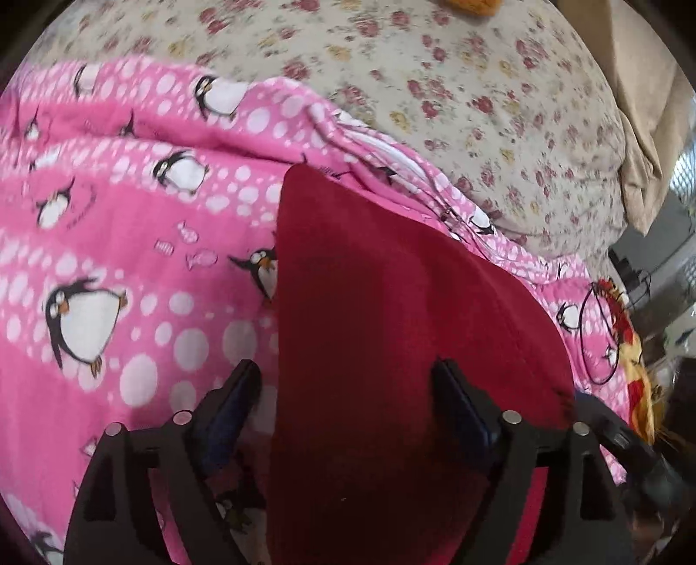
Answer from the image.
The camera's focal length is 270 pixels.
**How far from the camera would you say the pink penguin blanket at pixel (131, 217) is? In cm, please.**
Roughly 12.6 centimeters.

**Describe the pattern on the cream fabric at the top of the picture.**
Small red and yellowish floral print

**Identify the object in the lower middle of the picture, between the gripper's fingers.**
It is a piece of dark red fabric, bunched up and hanging in soft folds.

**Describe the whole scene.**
A black two-fingered gripper is positioned around a raised piece of dark red fabric. Behind it lies a pink cloth printed with penguins, fish and pale dots, with a cream floral fabric beyond. A plain beige cloth and some blurry, cluttered items are visible on the right.

